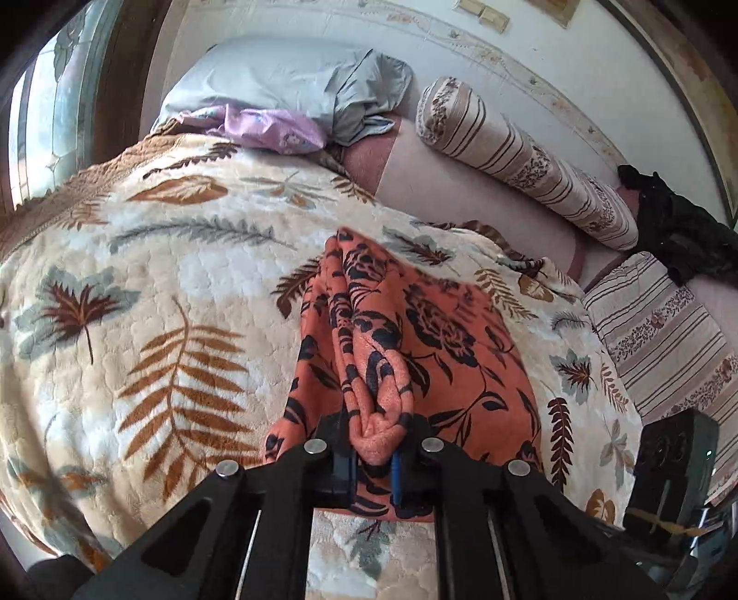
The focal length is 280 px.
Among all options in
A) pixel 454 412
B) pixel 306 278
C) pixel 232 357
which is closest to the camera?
pixel 454 412

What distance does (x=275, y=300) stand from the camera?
0.918 ft

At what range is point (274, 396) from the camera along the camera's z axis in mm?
208

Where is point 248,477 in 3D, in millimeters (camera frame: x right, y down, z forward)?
(-34, 45, 65)

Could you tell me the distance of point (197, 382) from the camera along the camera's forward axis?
180mm

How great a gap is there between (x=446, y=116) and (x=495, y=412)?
0.554m

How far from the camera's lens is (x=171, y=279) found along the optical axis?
9.37 inches

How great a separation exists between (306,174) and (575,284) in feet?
2.649

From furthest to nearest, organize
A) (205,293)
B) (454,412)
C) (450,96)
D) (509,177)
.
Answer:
(509,177), (450,96), (205,293), (454,412)

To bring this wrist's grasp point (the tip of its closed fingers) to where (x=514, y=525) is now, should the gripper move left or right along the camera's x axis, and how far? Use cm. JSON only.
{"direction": "right", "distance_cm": 3.5}

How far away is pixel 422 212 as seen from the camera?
63.4cm

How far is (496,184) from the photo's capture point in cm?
60.3

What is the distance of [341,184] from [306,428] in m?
0.523

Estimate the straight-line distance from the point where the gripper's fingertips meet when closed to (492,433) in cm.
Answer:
11.8

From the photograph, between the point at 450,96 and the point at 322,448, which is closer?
the point at 322,448

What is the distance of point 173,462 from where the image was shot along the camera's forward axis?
13.3 cm

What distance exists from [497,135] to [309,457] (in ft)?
2.096

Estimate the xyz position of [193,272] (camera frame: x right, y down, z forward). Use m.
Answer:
(-0.186, -0.048, 0.257)

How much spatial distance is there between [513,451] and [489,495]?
0.165 m

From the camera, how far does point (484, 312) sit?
32.0 centimetres

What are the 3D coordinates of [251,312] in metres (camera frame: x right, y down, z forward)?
(-0.112, -0.005, 0.256)

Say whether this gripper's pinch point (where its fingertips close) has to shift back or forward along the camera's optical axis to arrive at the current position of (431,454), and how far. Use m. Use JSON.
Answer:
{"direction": "back", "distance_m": 0.056}

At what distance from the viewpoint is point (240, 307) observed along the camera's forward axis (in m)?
0.255

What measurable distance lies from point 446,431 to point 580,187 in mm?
718

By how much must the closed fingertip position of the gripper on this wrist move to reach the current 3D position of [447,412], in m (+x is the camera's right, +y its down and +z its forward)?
(0.050, 0.024, 0.034)

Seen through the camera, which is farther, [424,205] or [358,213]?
[424,205]

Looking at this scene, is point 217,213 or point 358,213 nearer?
point 217,213
